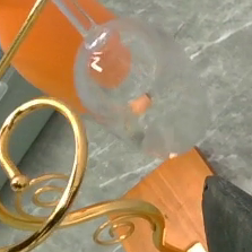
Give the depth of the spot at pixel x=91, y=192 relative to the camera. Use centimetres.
About 58 cm from the camera.
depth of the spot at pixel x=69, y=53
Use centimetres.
Its depth is about 34 cm.
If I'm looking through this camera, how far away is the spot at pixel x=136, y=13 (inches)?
I'd say 26 in.
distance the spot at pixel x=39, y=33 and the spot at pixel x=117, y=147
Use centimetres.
Somewhere around 28 cm.
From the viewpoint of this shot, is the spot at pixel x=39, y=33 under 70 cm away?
yes
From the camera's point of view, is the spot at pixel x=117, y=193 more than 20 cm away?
yes
